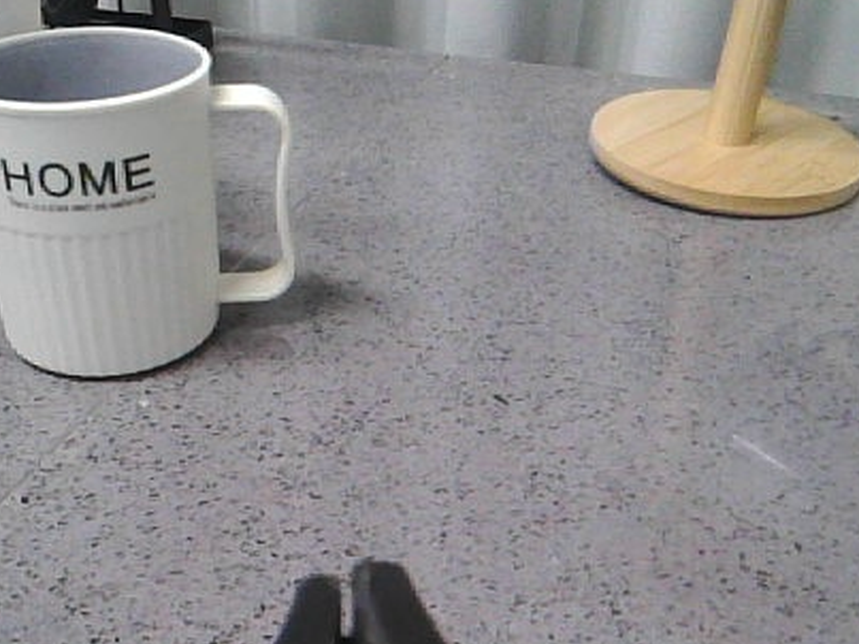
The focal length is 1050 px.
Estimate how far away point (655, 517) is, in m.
0.30
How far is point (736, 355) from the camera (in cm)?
37.3
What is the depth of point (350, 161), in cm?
51.8
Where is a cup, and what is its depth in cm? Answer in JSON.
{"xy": [82, 120], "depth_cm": 29.9}
